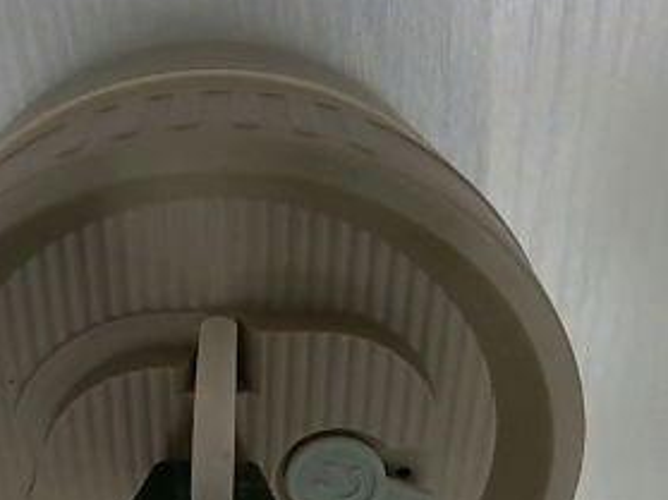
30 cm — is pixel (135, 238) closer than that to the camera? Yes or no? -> yes
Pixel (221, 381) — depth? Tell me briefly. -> 12.7 cm.
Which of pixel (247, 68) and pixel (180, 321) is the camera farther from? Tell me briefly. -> Pixel (247, 68) is the farther one.
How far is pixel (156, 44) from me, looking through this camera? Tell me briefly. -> Its depth is about 18.7 cm.
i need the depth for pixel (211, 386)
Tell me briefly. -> Approximately 12.6 cm.
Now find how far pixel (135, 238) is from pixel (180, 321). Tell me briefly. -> It comes to 1.4 cm.
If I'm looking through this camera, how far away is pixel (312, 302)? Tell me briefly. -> About 13.6 cm.
